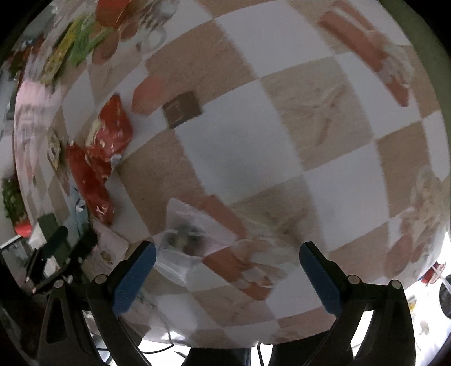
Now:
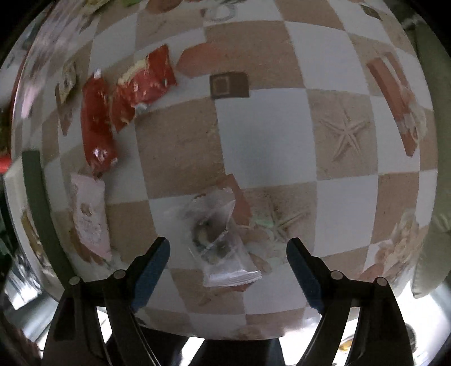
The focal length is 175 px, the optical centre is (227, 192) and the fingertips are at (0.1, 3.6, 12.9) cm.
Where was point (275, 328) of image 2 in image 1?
[311, 327]
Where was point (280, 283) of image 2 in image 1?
[300, 285]
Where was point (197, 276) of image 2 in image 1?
[217, 294]
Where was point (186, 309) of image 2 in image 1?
[219, 325]
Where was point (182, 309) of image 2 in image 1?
[215, 326]
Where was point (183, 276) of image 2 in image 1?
[205, 296]
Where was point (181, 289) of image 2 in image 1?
[207, 308]
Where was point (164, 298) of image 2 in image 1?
[196, 319]
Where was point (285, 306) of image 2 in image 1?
[313, 304]
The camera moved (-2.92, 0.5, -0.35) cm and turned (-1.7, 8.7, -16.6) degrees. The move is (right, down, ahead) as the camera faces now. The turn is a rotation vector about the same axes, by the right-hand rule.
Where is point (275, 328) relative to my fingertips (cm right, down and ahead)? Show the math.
Same point in image 1: (311, 327)
Lens distortion: large, but it has little effect on this depth
With the camera's turn undone = (311, 327) rotated by (1.7, -8.7, 16.6) degrees = (242, 327)
Shift in x = 242 - 275 = -33 px
Pixels from centre = 242 - 227 = 15 px
Depth = (focal length · move right - pixels from centre · move ahead) / shift = (175 · (-2.92) - 15 · (-0.35)) / (-33) = (-511 - (-5.25)) / (-33) = -505.75 / (-33) = 15.3 cm
Right of the camera ≈ 5.7 cm
Down from the camera ≈ 16.1 cm
Offset = (right, down, depth) - fingertips = (5.7, 16.1, 15.3) - (0.1, 3.6, 12.9) = (5.6, 12.5, 2.4) cm
Between the fingers? no
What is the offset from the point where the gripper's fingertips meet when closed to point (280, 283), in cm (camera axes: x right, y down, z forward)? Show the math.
Same point in image 1: (300, 285)
Lens distortion: large, but it has little effect on this depth
With the camera's turn undone = (300, 285) rotated by (1.7, -8.7, 16.6) degrees = (243, 287)
Shift in x = 243 - 280 = -37 px
Pixels from centre = 243 - 227 = 16 px
Depth = (focal length · move right - pixels from centre · move ahead) / shift = (175 · (-2.92) - 16 · (-0.35)) / (-37) = (-511 - (-5.6)) / (-37) = -505.4 / (-37) = 13.7 cm
Right of the camera ≈ 4.8 cm
Down from the camera ≈ 8.3 cm
Offset = (right, down, depth) - fingertips = (4.8, 8.3, 13.7) - (0.1, 3.6, 12.9) = (4.7, 4.7, 0.8) cm
Between the fingers? no
